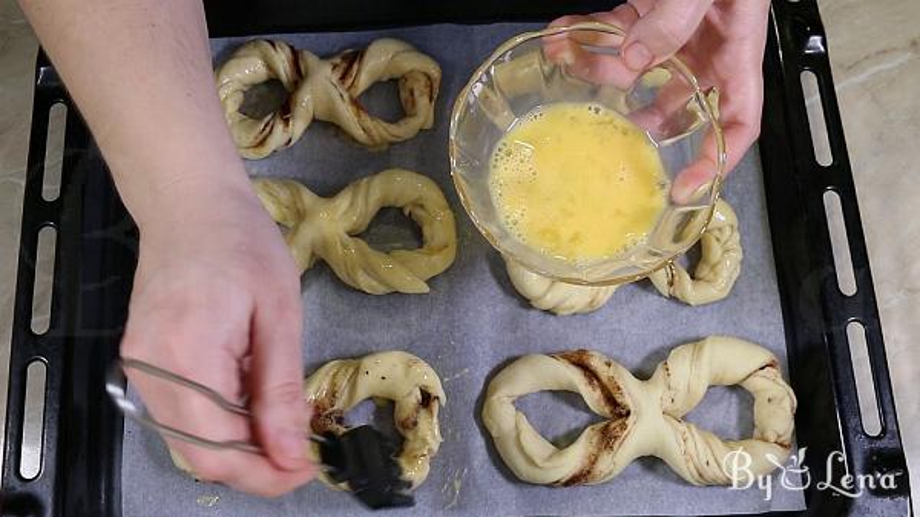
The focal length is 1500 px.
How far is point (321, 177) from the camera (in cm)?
73.2
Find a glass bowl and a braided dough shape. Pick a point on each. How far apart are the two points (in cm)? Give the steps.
Glass bowl: pixel (588, 83), depth ≈ 66.6 cm
Braided dough shape: pixel (640, 413), depth ≈ 66.8 cm
Difference across the image ≈ 14.9 cm
Depth difference = 66.8 − 66.6 = 0.2 cm
Distance = √(difference across the image² + depth difference²) = √(14.9² + 0.2²) = 14.9 cm
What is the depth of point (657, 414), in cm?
66.8
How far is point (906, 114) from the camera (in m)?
0.757
